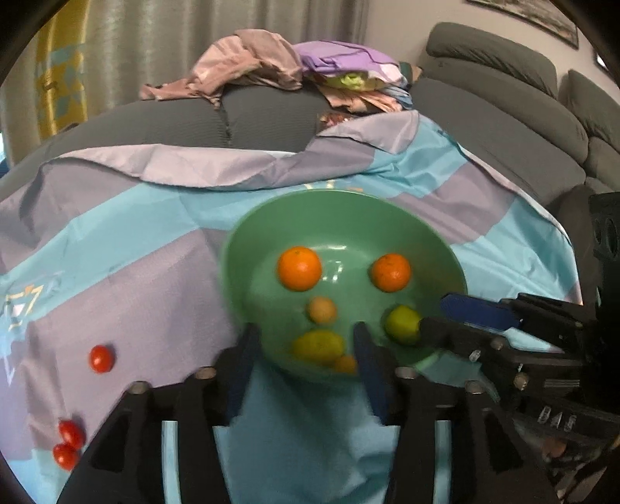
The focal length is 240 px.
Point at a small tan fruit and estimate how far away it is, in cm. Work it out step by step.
Position in the image: (322, 309)
Opposite edges: (306, 310), (337, 311)
Size in the image = √((337 − 306)² + (311 − 310)²) = 31 px
Real size ≈ 2.9 cm
Depth = focal length × real size ÷ size in the image = 240 × 2.9 ÷ 31 = 22.5 cm
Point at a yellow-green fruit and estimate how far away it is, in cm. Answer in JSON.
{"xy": [319, 346], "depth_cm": 17.6}
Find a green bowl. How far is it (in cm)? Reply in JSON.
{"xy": [248, 248], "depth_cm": 21.7}
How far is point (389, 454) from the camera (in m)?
0.134
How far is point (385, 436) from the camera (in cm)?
14.5
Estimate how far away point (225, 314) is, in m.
0.190
